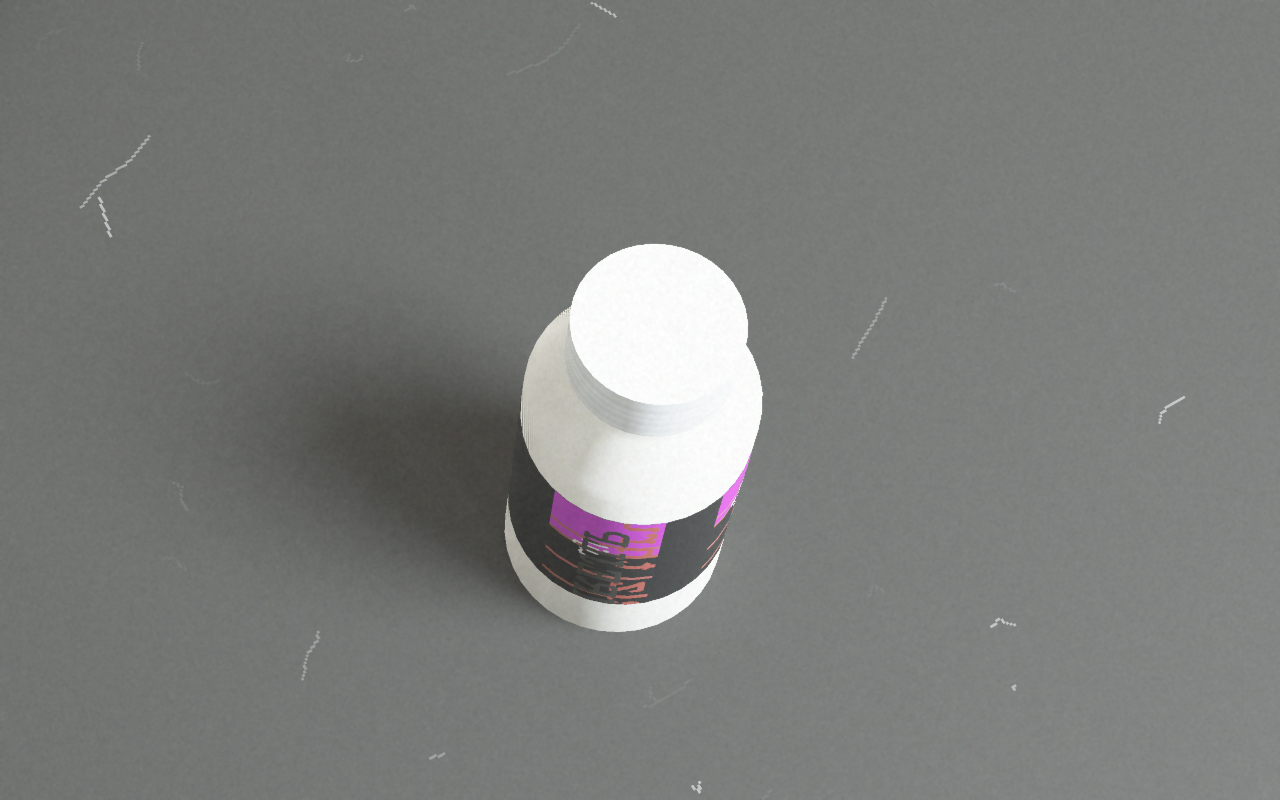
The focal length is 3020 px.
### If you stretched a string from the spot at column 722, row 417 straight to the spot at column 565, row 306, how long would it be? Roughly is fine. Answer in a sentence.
The spot at column 722, row 417 and the spot at column 565, row 306 are 10 cm apart.

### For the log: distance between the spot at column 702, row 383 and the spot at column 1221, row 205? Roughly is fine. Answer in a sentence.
The real-world distance between the spot at column 702, row 383 and the spot at column 1221, row 205 is approximately 18 cm.

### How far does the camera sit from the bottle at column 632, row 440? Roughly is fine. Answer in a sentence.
Seen from the camera, the bottle at column 632, row 440 lies at a depth of 51 cm.

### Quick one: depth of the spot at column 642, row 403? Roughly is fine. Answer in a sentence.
Measured from the camera, the spot at column 642, row 403 is 50 cm away.

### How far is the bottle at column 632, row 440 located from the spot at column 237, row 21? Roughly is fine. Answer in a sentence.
Measured point to point, the bottle at column 632, row 440 and the spot at column 237, row 21 are 17 cm apart.

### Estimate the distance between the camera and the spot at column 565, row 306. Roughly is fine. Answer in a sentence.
The distance from the camera to the spot at column 565, row 306 is 61 cm.

